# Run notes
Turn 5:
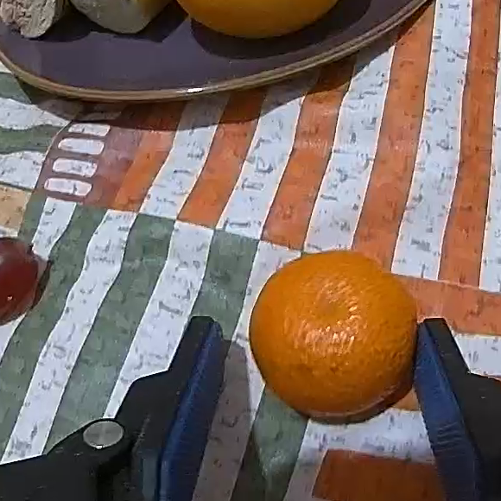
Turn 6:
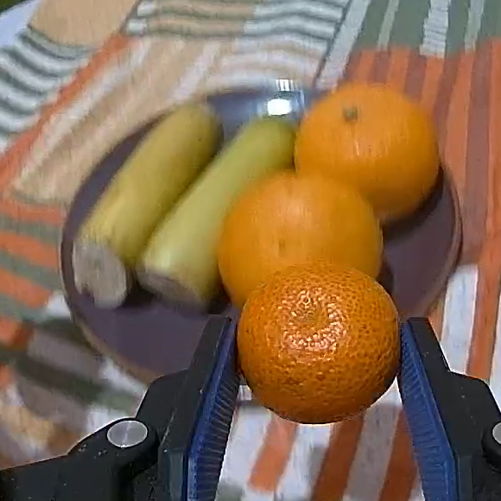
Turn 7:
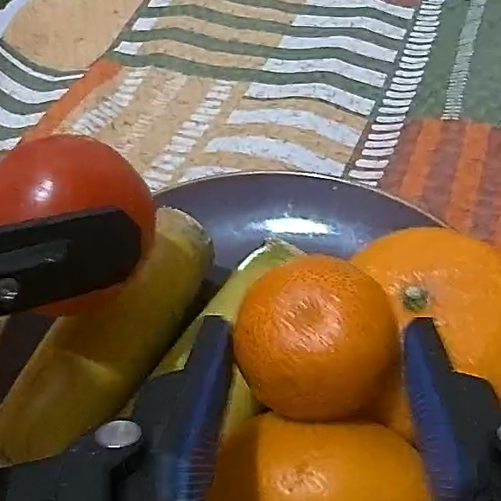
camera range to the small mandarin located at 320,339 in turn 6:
4 inches
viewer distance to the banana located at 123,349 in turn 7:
6 inches
